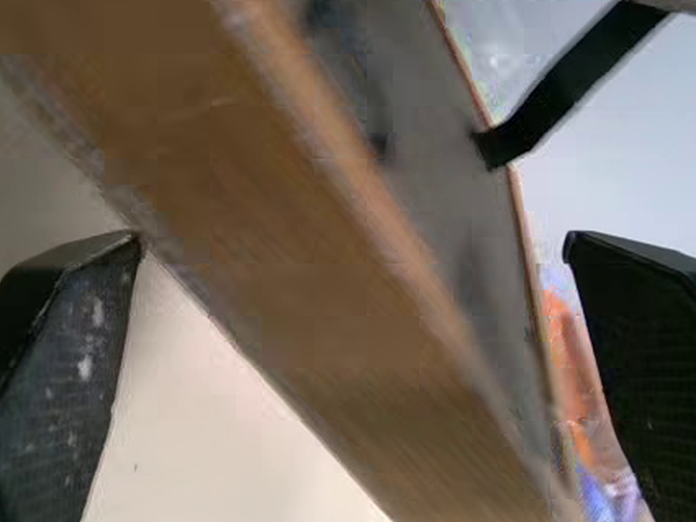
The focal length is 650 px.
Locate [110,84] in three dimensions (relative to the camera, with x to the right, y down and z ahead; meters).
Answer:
(-0.025, -0.019, 0.066)

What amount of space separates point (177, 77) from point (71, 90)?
0.041ft

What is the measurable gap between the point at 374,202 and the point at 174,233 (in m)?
0.024

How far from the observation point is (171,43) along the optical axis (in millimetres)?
63

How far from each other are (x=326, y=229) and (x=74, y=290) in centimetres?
2.9

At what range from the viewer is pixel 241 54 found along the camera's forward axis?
6.3cm

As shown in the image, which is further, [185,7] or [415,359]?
[415,359]

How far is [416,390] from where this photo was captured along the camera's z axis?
0.088 metres

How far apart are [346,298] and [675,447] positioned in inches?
1.63

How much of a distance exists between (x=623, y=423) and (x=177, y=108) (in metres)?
0.069

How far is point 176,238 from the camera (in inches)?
3.02

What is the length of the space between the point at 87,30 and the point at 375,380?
55 millimetres

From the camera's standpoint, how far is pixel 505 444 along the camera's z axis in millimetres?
96

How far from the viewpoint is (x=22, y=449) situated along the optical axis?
0.060m

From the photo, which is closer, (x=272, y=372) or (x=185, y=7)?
(x=185, y=7)

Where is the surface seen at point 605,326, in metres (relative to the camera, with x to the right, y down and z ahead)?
(0.036, 0.009, 0.092)

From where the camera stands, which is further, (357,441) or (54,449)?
(357,441)

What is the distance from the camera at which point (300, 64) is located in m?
0.068

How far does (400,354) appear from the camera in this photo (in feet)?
0.277

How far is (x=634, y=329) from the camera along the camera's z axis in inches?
3.32

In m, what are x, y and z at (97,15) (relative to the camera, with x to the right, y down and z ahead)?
(-0.025, -0.024, 0.062)
